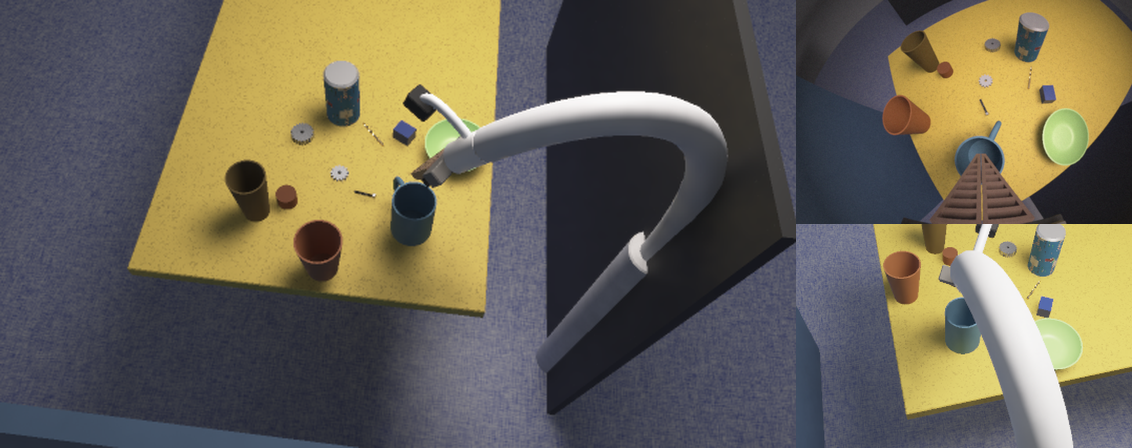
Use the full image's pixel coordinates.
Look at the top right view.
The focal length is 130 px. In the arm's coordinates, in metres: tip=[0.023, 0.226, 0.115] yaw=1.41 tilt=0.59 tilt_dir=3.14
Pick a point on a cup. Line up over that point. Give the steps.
Cup: pixel (901, 116)
Where the gripper would land: (988, 150)
Error right in the picture ≈ -0.194 m
Error up in the picture ≈ 0.075 m
Picture right, in the arm's axes = (cos(yaw), sin(yaw)) = (cos(1.41), sin(1.41)) = (0.160, 0.987)
Picture up, in the arm's axes = (-sin(yaw), cos(yaw)) = (-0.987, 0.160)
Move = error right × picture right + error up × picture up = -0.194 × (0.160, 0.987) + 0.075 × (-0.987, 0.160) = (-0.105, -0.179) m
Goal = tip + move = (0.023, 0.226) + (-0.105, -0.179) = (-0.082, 0.047) m
Length of the move = √((-0.105)² + (-0.179)²) = 0.208 m
Lined up before the move (within 0.02 m)? 0.208 ≥ 0.02, so no
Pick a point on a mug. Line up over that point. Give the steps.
Mug: pixel (980, 148)
Where the gripper would land: (988, 150)
Error right in the picture ≈ -0.016 m
Error up in the picture ≈ 0.004 m
Picture right, in the arm's axes = (cos(yaw), sin(yaw)) = (cos(1.41), sin(1.41)) = (0.160, 0.987)
Picture up, in the arm's axes = (-sin(yaw), cos(yaw)) = (-0.987, 0.160)
Move = error right × picture right + error up × picture up = -0.016 × (0.160, 0.987) + 0.004 × (-0.987, 0.160) = (-0.007, -0.015) m
Goal = tip + move = (0.023, 0.226) + (-0.007, -0.015) = (0.016, 0.211) m
Length of the move = √((-0.007)² + (-0.015)²) = 0.017 m
Lined up before the move (within 0.02 m)? 0.017 < 0.02, so yes
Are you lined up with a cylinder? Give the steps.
Cylinder: pixel (944, 69)
Where the gripper would land: (988, 150)
Error right in the picture ≈ -0.097 m
Error up in the picture ≈ 0.194 m
Picture right, in the arm's axes = (cos(yaw), sin(yaw)) = (cos(1.41), sin(1.41)) = (0.160, 0.987)
Picture up, in the arm's axes = (-sin(yaw), cos(yaw)) = (-0.987, 0.160)
Move = error right × picture right + error up × picture up = -0.097 × (0.160, 0.987) + 0.194 × (-0.987, 0.160) = (-0.207, -0.065) m
Goal = tip + move = (0.023, 0.226) + (-0.207, -0.065) = (-0.184, 0.161) m
Length of the move = √((-0.207)² + (-0.065)²) = 0.217 m
Lined up (within 0.02 m)? 0.217 ≥ 0.02, so no
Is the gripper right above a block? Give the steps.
Block: pixel (1047, 94)
Where the gripper would land: (988, 150)
Error right in the picture ≈ 0.141 m
Error up in the picture ≈ 0.114 m
Picture right, in the arm's axes = (cos(yaw), sin(yaw)) = (cos(1.41), sin(1.41)) = (0.160, 0.987)
Picture up, in the arm's axes = (-sin(yaw), cos(yaw)) = (-0.987, 0.160)
Move = error right × picture right + error up × picture up = 0.141 × (0.160, 0.987) + 0.114 × (-0.987, 0.160) = (-0.090, 0.157) m
Goal = tip + move = (0.023, 0.226) + (-0.090, 0.157) = (-0.067, 0.383) m
Length of the move = √((-0.090)² + 0.157²) = 0.181 m
Lined up (within 0.02 m)? 0.181 ≥ 0.02, so no
